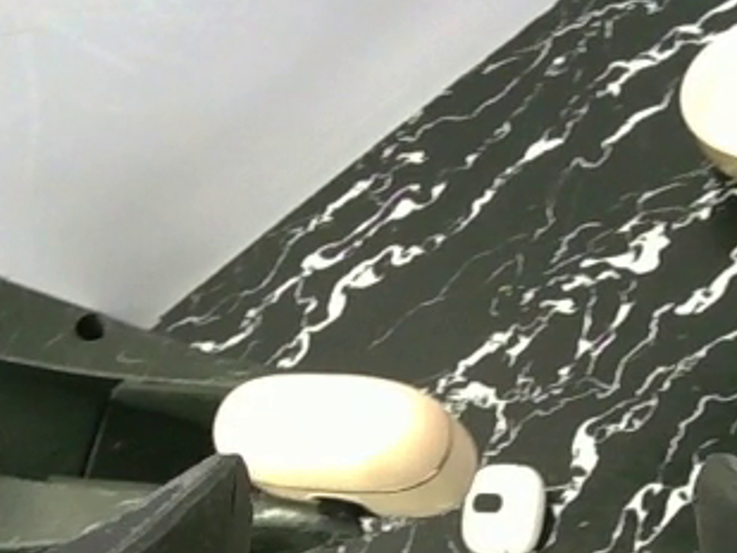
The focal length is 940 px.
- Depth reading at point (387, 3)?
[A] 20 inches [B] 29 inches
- [B] 29 inches
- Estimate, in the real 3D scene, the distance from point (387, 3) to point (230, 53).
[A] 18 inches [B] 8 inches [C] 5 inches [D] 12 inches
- [C] 5 inches
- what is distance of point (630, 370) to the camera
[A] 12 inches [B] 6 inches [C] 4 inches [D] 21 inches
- [D] 21 inches
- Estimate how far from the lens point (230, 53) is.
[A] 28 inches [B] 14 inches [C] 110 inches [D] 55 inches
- [A] 28 inches
